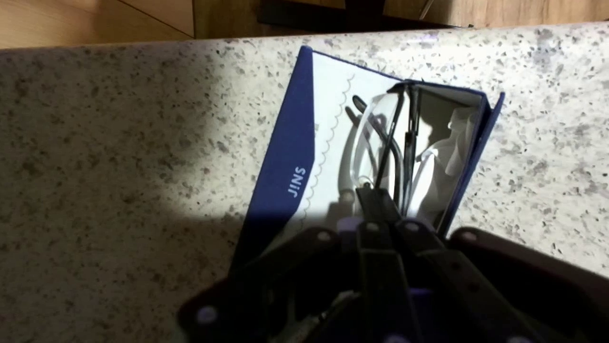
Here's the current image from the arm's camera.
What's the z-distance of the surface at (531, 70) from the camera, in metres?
0.207 m
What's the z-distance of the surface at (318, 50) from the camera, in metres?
0.220 m
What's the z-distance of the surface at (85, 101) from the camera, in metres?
0.244 m
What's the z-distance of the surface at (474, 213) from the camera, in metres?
0.222 m
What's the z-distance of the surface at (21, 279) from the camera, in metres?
0.275 m
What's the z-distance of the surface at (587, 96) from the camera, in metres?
0.205 m
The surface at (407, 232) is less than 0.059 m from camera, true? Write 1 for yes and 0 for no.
0
